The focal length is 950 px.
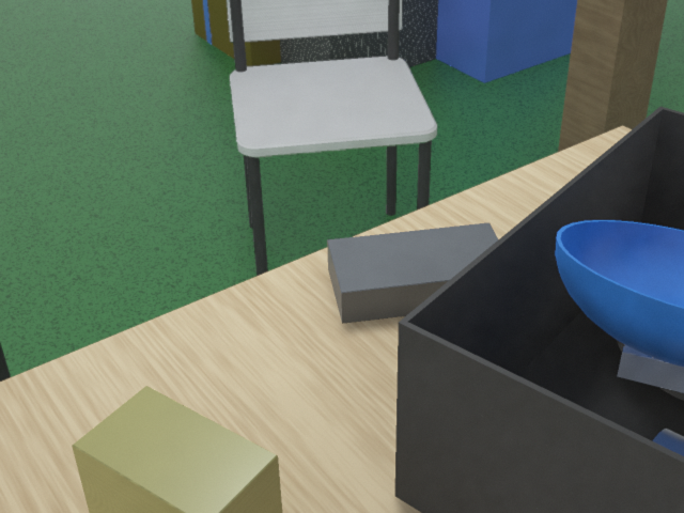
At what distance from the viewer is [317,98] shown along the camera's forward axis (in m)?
2.195

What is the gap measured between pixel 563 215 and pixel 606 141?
0.439 m

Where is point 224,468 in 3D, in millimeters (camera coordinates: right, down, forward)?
(-77, 139, 621)

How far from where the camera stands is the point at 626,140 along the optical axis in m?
0.822

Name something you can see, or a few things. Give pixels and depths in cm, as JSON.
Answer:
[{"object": "box", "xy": [400, 267], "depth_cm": 89.8}]

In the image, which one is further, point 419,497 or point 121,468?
point 419,497

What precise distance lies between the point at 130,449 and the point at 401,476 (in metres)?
0.200

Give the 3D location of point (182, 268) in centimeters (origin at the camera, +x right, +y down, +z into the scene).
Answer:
(-41.1, 3.2, 244.3)

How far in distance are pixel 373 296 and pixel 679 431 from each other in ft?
0.941

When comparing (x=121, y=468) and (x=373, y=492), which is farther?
(x=373, y=492)

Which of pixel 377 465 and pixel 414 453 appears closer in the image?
pixel 414 453

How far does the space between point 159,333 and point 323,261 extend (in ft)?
0.617

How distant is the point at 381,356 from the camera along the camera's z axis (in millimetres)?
852

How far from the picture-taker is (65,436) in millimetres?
778

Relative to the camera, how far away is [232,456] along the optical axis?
62.9cm

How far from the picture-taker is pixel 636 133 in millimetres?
834

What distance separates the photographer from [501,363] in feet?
2.567

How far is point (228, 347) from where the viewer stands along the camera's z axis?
86.5cm
